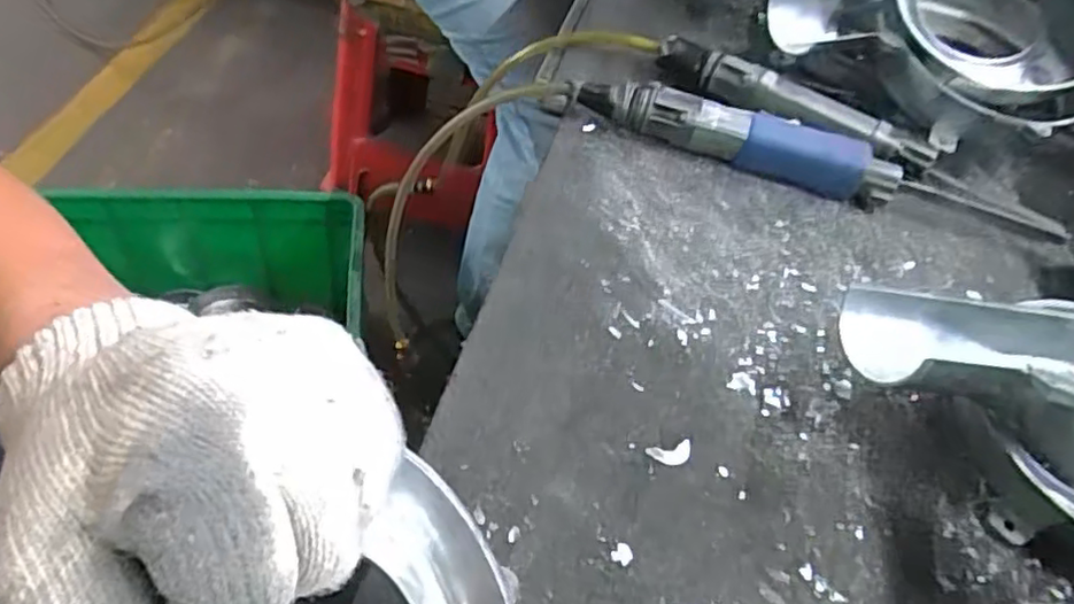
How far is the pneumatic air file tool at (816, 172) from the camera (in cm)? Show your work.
Edge pixels: (566, 84), (1069, 240)
True size across the view ~ 32.6 cm
Size in the image = sqrt((1069 - 566)**2 + (240 - 84)**2) = 527 px
Focal length ~ 740 px
Depth = focal length * true size / size in the image = 740 * 32.6 / 527 = 45.8 cm
